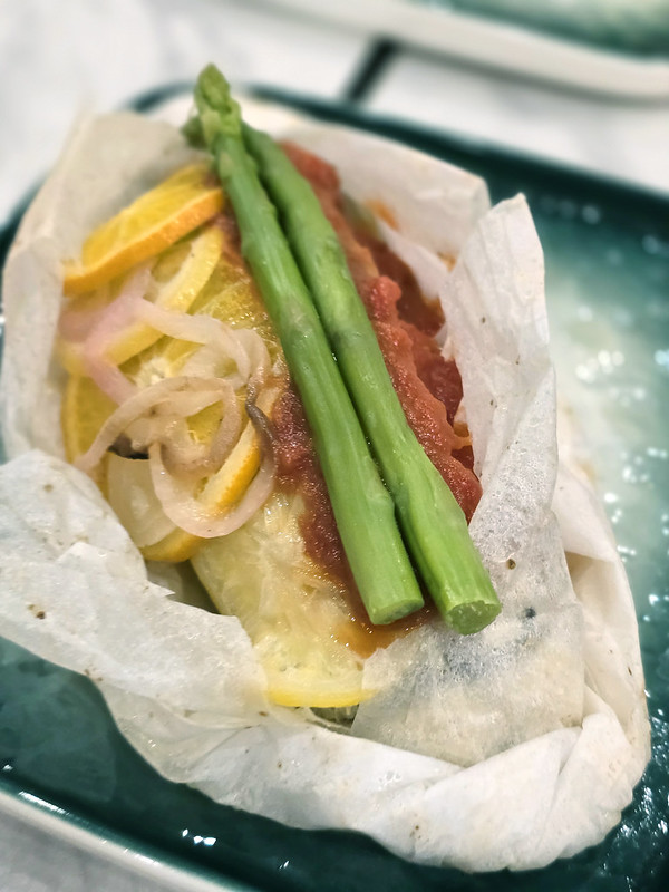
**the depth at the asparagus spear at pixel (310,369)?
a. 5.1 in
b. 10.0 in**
b

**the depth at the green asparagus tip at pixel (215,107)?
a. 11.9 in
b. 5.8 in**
a

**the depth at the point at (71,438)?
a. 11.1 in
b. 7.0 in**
a

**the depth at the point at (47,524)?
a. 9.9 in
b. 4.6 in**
a

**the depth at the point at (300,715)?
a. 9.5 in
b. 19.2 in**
a

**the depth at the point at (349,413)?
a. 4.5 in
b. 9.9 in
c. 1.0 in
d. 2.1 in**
b

